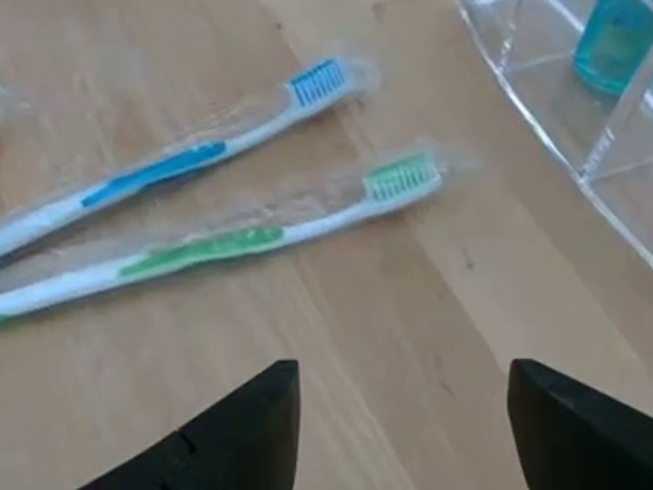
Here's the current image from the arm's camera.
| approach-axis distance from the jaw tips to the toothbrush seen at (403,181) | 13cm |
